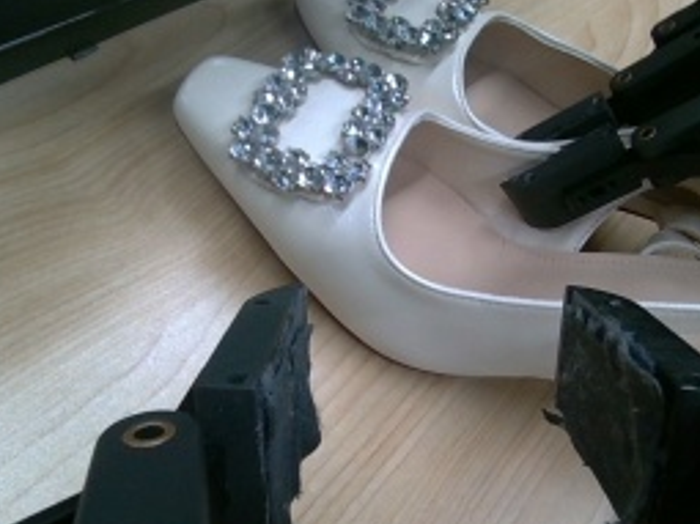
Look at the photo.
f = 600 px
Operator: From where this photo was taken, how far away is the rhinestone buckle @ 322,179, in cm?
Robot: 16.8 cm, roughly.
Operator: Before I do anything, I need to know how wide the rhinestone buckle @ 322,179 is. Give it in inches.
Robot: About 1.5 in across.
